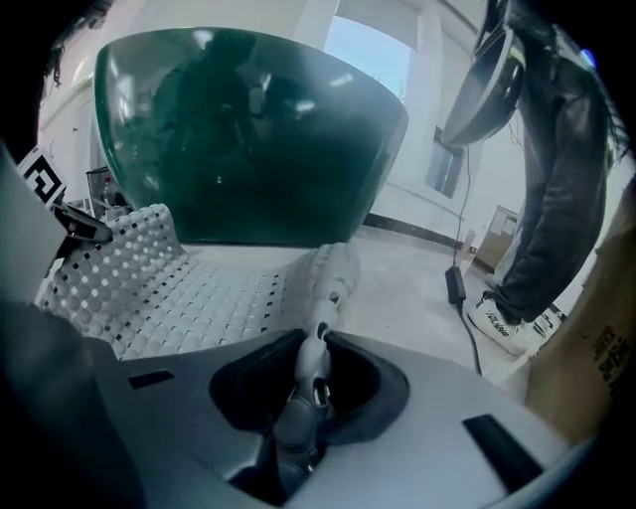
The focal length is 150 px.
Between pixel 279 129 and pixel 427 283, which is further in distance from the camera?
pixel 427 283

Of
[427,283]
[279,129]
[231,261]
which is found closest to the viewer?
[279,129]

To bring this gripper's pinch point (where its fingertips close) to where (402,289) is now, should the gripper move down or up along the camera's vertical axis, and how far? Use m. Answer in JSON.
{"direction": "down", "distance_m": 0.046}

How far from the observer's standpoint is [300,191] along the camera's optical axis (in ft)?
1.197

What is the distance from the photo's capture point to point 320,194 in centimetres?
38.4

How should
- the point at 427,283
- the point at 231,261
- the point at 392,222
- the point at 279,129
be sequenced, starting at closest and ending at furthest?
1. the point at 279,129
2. the point at 231,261
3. the point at 427,283
4. the point at 392,222

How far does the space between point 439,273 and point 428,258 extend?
0.171 m

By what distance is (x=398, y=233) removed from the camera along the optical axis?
1.048m

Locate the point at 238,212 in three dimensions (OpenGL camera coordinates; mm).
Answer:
(-196, 106, -353)

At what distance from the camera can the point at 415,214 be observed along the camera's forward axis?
3.323ft

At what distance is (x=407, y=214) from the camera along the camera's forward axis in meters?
1.002

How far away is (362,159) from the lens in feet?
1.157

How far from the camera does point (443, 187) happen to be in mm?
1196

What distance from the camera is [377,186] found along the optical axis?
17.28 inches

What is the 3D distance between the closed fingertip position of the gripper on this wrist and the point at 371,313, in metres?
0.213

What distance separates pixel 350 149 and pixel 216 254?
447mm

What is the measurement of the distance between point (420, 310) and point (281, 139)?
0.502 meters

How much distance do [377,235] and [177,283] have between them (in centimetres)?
88.5

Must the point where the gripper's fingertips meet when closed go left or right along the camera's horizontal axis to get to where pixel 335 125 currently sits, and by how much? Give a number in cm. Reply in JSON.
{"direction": "right", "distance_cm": 5.4}

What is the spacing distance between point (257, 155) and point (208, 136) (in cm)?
11.8

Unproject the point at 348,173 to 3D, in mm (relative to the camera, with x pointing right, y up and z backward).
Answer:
(89, 215, -368)

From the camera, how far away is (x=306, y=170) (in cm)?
33.4

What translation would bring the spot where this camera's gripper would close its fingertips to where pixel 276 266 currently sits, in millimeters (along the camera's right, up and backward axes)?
(-90, 19, -265)

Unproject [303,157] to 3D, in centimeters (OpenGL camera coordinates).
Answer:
(-2.7, 22.4, -31.3)

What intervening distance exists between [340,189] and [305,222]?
135mm

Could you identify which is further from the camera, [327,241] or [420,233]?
[420,233]

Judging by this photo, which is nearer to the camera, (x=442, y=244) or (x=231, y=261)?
(x=231, y=261)
